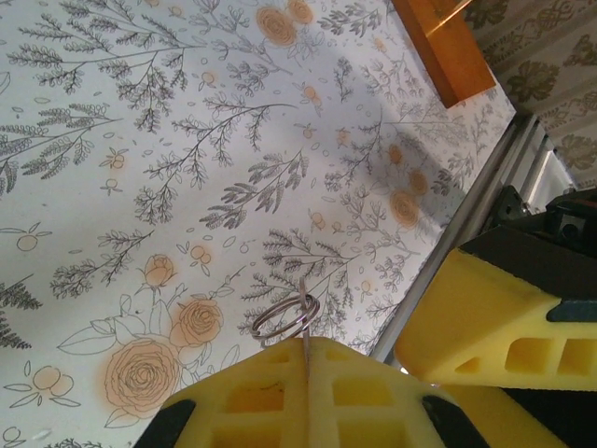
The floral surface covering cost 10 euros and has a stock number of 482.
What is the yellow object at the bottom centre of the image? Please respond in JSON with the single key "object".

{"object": "gripper finger"}

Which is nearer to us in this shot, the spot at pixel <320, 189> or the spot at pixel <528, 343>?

The spot at pixel <528, 343>.

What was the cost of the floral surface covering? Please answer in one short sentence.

The floral surface covering cost 10 euros.

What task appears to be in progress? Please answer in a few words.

Holding a small metal item with rings

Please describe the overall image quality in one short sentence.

The image is somewhat soft and grainy, although the main features remain discernible.

